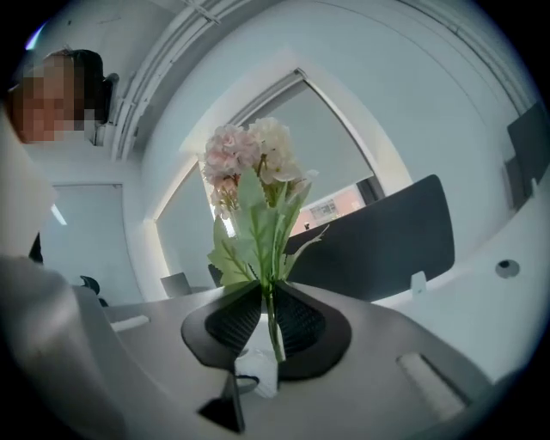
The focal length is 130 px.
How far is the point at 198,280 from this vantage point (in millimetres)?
926

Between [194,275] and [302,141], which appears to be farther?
[194,275]

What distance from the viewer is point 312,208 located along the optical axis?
604 millimetres

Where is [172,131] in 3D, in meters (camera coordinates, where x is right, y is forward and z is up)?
(-0.778, 0.740, 0.661)

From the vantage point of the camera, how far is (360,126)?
354mm

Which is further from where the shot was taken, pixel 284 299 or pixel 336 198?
pixel 336 198

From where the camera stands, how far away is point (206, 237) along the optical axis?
807mm

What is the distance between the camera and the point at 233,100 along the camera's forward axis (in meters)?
0.543

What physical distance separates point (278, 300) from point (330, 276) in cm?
24.0

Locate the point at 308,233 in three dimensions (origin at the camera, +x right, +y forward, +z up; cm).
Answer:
(8.3, 29.6, -3.7)

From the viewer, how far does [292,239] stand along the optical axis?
0.316 metres

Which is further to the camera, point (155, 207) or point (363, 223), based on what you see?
point (155, 207)

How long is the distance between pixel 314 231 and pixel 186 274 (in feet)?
4.219

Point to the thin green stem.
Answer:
(273,331)

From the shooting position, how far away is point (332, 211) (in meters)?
0.578

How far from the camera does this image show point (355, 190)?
527 mm

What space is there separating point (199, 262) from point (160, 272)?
95.3 cm

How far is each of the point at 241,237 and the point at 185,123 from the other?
1003 mm
